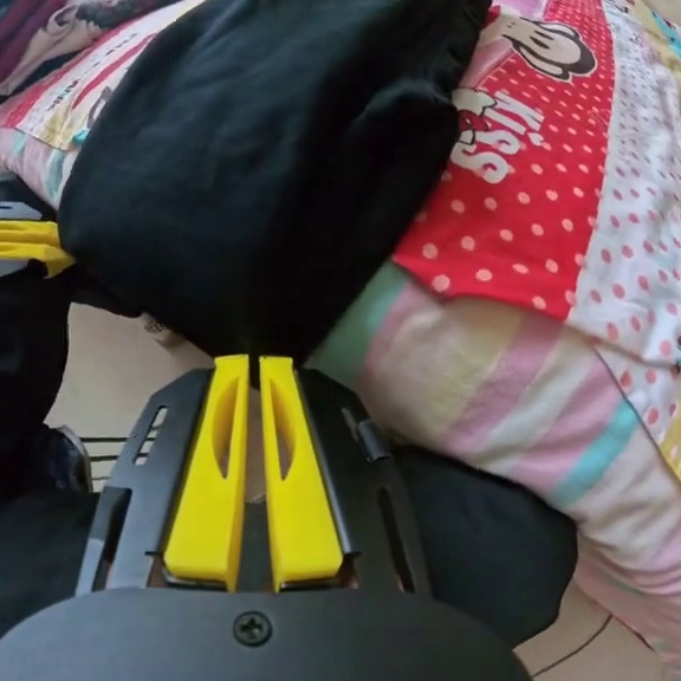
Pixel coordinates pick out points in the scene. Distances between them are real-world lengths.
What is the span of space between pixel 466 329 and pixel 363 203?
7.8 centimetres

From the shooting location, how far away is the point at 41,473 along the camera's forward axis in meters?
0.243

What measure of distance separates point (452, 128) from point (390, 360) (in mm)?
129

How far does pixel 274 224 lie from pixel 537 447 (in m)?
0.173

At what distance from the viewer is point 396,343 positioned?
17.3cm

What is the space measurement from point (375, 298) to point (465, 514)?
0.126 metres

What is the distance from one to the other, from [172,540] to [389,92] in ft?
0.646

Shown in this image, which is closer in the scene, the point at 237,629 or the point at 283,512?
the point at 237,629

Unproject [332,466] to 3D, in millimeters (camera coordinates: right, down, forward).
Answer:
(-1, 31, 78)

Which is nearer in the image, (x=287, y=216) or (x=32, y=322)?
(x=287, y=216)

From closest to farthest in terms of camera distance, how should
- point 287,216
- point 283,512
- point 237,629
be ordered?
point 237,629
point 283,512
point 287,216

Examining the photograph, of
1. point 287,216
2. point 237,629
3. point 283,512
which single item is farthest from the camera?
point 287,216

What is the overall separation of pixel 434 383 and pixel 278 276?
9.6 centimetres

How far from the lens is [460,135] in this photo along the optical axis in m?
0.184

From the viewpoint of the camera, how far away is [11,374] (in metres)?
0.244

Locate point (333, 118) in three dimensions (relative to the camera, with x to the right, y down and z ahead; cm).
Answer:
(0.3, -10.9, 14.6)

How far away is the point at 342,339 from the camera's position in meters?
0.186

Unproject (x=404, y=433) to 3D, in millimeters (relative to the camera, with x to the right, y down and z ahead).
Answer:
(41, 55, 198)

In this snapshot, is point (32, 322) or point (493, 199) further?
point (32, 322)

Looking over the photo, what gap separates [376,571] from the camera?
0.057 metres

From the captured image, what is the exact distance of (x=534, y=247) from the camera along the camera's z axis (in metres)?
0.159

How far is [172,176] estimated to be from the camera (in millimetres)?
155

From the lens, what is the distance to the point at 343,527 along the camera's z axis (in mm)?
64
